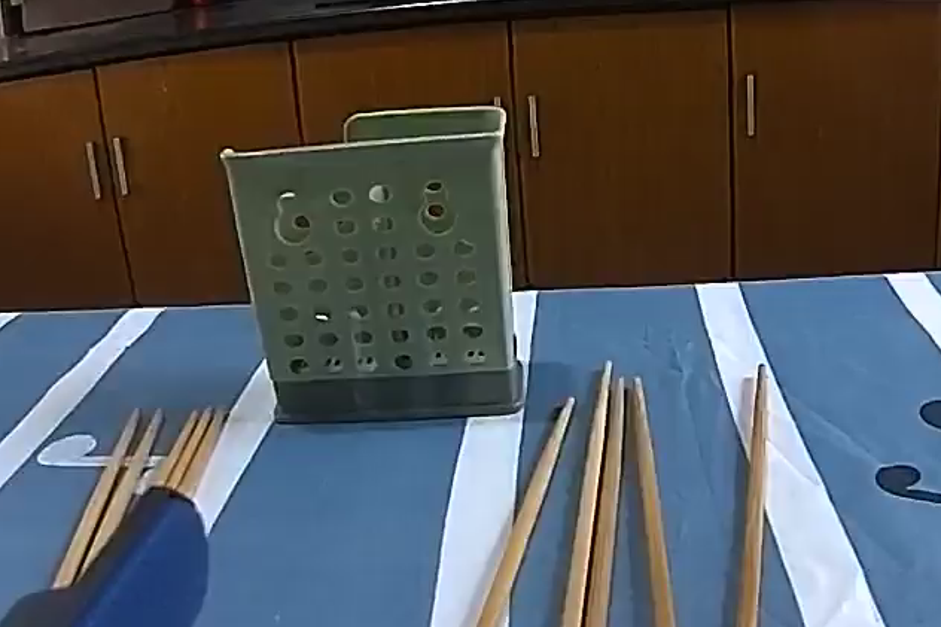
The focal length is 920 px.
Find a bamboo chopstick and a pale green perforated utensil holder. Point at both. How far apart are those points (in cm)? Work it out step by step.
Bamboo chopstick: at (591, 477), depth ≈ 38.4 cm
Pale green perforated utensil holder: at (375, 247), depth ≈ 41.8 cm
Gap in the image plane ≈ 14.0 cm
Depth gap = 41.8 − 38.4 = 3.4 cm
Distance = √(gap in the image plane² + depth gap²) = √(14.0² + 3.4²) = 14.4 cm
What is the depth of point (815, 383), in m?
0.47
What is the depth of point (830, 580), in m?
0.32
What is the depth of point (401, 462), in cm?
41.0
